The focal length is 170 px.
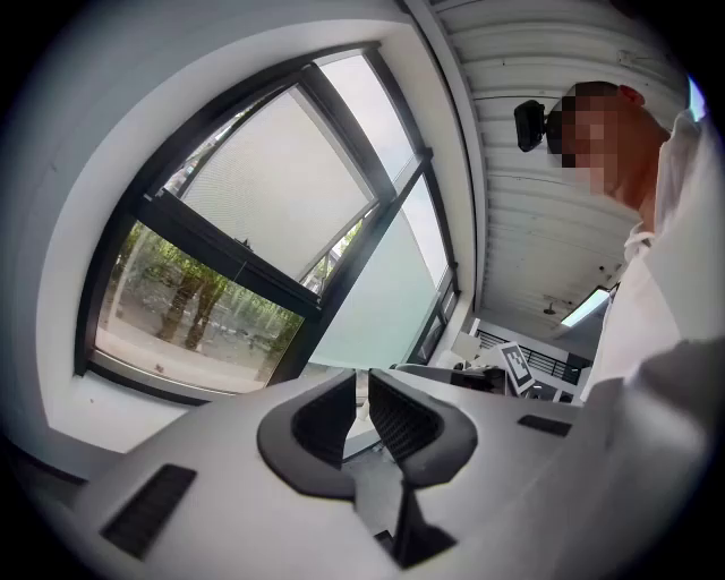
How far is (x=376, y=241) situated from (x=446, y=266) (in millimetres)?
1874

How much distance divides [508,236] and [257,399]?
8.297ft

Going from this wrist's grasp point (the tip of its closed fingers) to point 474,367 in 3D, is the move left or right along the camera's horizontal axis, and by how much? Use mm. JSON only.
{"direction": "right", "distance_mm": 150}

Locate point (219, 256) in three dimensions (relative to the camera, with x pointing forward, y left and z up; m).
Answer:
(0.475, 0.477, 0.106)

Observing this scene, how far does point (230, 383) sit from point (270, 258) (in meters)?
0.720

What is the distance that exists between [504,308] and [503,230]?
7.518 feet

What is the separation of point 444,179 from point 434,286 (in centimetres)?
129.9

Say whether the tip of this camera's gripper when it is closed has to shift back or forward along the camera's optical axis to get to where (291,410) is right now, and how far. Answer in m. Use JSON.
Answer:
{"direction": "back", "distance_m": 0.049}

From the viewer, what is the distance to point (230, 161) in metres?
0.552

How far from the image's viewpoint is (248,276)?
22.28 inches

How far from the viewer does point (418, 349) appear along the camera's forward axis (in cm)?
216.6

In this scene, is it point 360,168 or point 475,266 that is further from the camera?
point 475,266

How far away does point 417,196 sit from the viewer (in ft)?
4.543

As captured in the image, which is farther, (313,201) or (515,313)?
(515,313)

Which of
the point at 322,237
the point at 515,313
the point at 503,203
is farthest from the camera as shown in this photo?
the point at 515,313

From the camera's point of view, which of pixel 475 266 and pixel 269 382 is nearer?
pixel 269 382

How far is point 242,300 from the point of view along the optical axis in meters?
0.740

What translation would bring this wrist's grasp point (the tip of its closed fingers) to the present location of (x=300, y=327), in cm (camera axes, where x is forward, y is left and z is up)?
(76.6, 33.0, -16.2)

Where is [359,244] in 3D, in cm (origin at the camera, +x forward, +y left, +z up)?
(91.4, 0.6, 23.9)

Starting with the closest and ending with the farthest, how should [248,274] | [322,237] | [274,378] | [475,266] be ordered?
[248,274]
[274,378]
[322,237]
[475,266]

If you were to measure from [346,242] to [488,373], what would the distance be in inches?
38.81

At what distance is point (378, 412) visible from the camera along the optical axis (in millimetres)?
93

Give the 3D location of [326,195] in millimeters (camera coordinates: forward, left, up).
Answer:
(887, 192, 523)

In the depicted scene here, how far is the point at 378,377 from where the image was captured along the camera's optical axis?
0.310ft

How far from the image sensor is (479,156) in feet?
3.343

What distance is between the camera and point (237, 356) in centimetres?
75.0

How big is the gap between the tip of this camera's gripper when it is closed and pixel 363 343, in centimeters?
133.5
